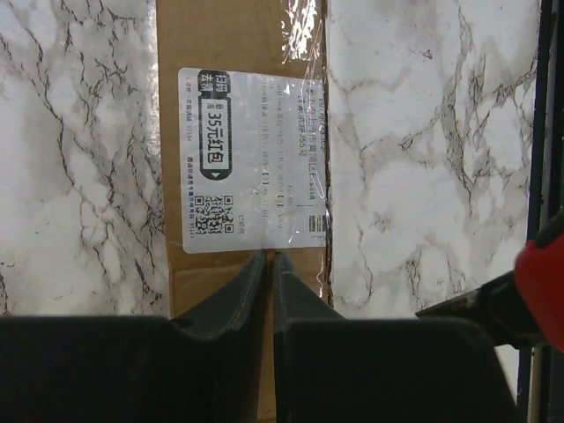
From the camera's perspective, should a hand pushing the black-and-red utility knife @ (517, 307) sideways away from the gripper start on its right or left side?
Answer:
left
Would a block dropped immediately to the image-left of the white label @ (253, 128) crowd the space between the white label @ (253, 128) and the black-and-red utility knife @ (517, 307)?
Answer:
no
